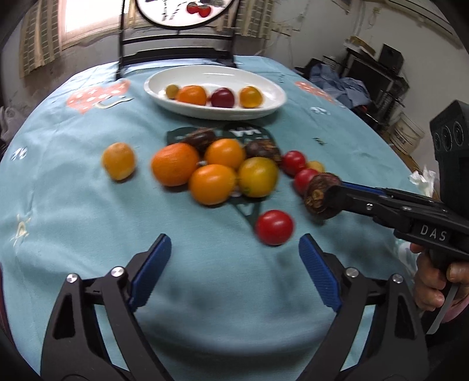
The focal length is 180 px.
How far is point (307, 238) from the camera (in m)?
0.10
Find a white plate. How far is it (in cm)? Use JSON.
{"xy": [214, 77], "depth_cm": 36.0}
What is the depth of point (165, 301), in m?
0.10
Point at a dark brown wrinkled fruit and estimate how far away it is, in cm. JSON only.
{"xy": [323, 181], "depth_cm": 14.1}
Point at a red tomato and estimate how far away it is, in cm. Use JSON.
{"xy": [274, 228], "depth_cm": 13.0}
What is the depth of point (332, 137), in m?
0.29
